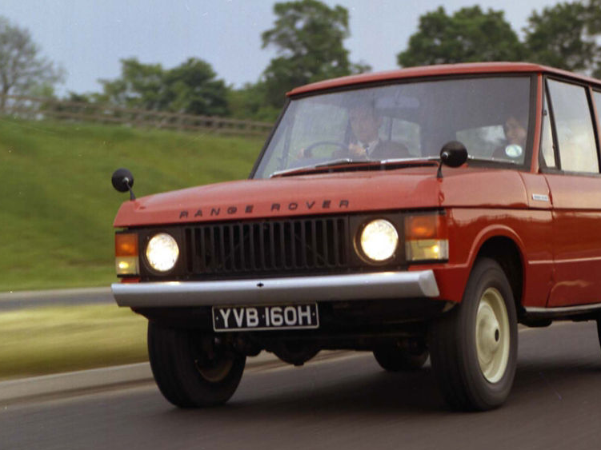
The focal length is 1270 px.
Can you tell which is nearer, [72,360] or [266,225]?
[266,225]

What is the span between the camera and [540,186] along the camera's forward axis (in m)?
7.89

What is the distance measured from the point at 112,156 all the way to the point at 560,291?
38.1m

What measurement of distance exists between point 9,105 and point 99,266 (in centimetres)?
1316

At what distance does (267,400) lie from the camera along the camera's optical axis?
8.19m

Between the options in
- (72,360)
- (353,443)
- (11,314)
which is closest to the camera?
(353,443)

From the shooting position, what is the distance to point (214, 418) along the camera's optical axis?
291 inches

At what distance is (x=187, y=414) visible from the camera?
7.61 metres

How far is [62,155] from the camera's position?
41.4 meters

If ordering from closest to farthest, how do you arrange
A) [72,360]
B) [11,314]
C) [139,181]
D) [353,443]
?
1. [353,443]
2. [72,360]
3. [11,314]
4. [139,181]

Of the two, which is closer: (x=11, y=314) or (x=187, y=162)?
(x=11, y=314)

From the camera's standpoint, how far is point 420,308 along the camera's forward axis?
675cm

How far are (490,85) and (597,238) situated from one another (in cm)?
138

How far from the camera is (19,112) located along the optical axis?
143ft

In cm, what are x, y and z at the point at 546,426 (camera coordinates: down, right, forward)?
(107, 131, 673)

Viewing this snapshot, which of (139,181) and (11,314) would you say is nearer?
(11,314)

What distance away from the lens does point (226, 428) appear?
6929 millimetres

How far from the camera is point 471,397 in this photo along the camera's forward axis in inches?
277

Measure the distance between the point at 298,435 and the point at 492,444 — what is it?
105cm

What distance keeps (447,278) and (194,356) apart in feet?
6.14

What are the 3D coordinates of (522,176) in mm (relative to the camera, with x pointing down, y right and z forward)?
(-296, 1346, 7690)

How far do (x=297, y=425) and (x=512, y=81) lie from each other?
284 cm

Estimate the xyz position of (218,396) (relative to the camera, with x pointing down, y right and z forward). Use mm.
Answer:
(1080, -512, 8018)
